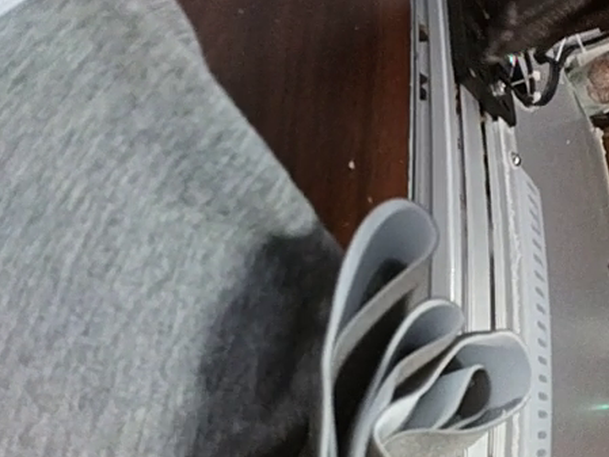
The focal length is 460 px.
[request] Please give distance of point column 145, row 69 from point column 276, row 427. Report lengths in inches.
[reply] 2.9 in.
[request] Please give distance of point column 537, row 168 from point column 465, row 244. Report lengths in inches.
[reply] 6.3 in.
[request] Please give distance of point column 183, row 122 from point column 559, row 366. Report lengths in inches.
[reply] 11.5 in.
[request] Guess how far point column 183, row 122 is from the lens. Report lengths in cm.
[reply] 8.1 cm.
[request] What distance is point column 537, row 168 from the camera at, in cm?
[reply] 32.2 cm.
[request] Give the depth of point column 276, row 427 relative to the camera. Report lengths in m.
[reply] 0.084 m.
